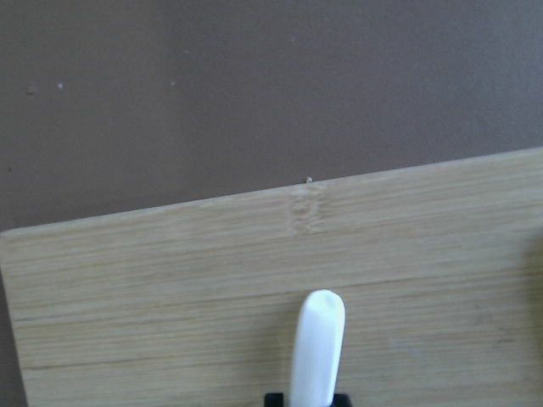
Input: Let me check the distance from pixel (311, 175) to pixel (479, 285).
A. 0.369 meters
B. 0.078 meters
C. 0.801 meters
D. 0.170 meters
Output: B
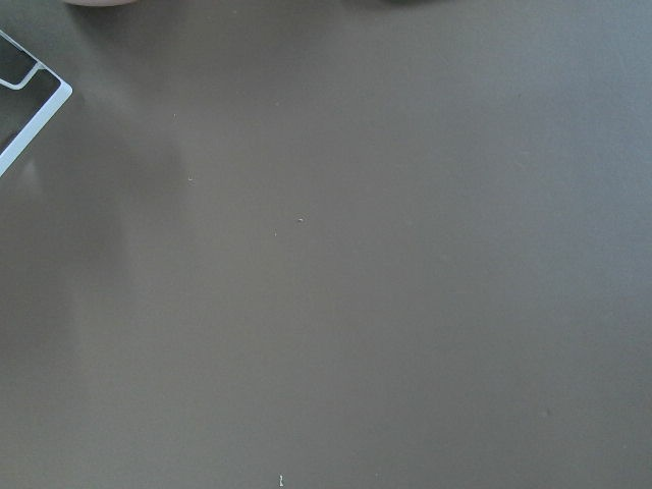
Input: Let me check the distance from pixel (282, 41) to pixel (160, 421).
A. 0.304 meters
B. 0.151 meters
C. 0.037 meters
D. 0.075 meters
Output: A
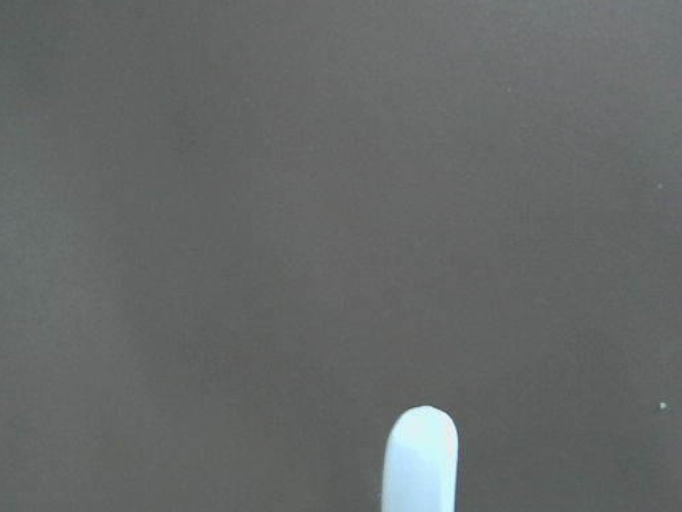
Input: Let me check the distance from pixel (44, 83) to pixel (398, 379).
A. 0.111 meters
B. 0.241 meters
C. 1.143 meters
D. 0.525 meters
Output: B
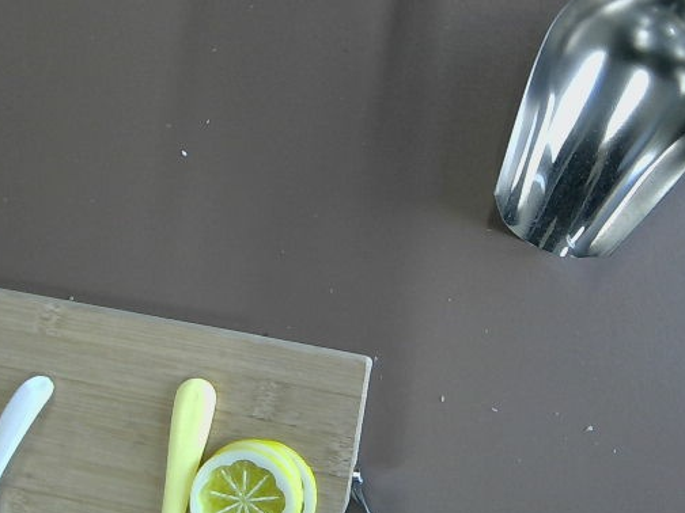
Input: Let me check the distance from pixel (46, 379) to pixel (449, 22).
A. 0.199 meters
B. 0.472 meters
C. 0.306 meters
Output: C
